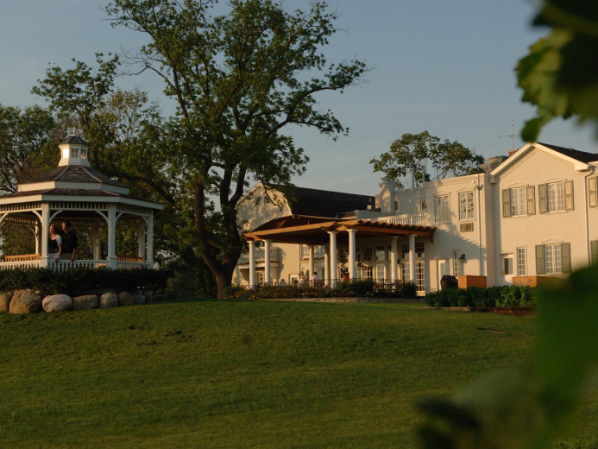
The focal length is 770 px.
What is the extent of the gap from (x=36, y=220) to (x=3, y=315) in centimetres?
727

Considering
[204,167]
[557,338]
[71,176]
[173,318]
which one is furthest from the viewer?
[204,167]

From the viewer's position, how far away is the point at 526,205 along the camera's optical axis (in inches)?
1456

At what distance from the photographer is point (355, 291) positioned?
112 feet

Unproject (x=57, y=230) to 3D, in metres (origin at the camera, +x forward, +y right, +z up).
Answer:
(26.13, -8.19, -0.22)

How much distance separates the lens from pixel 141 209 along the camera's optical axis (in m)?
28.1

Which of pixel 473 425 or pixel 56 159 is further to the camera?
pixel 56 159

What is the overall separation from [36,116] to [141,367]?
34395 mm

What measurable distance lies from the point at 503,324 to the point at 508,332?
3.79 feet

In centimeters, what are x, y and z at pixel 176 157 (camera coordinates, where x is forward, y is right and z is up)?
(3418, -543, 296)

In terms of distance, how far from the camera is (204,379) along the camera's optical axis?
48.6ft

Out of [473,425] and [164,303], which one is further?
[164,303]

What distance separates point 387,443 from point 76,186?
19.7m

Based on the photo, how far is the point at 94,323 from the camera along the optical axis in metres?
20.9

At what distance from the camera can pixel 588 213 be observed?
112ft

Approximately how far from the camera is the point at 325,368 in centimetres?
1557

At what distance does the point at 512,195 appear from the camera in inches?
1481

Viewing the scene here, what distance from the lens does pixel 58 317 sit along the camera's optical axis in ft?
70.9

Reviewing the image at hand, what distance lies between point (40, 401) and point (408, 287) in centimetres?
2544

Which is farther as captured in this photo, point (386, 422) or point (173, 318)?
point (173, 318)

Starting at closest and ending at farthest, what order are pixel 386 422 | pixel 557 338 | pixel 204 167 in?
pixel 557 338
pixel 386 422
pixel 204 167

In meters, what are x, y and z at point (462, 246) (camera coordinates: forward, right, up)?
(39.15, 8.25, -1.11)

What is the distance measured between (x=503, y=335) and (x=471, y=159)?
3876 centimetres
